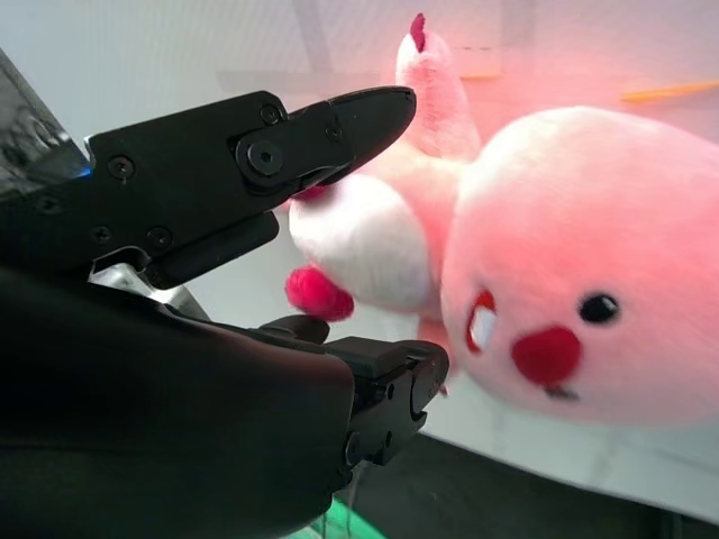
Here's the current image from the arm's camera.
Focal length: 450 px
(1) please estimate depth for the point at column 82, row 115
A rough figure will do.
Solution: It's 0.33 meters away.
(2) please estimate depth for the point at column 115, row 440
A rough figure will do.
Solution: It's 0.05 meters away.
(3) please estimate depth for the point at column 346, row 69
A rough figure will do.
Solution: It's 0.20 meters away.
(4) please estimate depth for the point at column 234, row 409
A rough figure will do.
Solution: It's 0.06 meters away.
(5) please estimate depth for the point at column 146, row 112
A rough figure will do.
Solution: It's 0.29 meters away.
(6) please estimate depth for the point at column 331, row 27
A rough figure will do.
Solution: It's 0.19 meters away.
